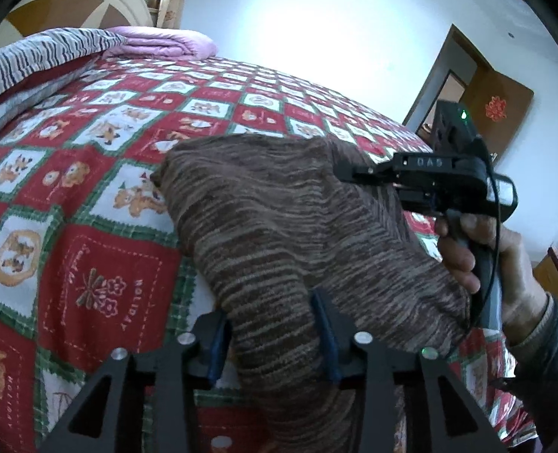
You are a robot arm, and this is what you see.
The camera is separated from point (286, 398) by 7.2 cm.
Seen from the camera, point (385, 80) lies at a depth of 182.5 cm.
Seen from the camera, of point (236, 244) and point (395, 75) the further one is point (395, 75).
Along the camera's viewing axis, point (386, 400) is 4.4 cm out.
Point (323, 342) is at a depth of 8.1 cm.
From where the picture was taken, point (338, 234) is about 16.0 cm away.
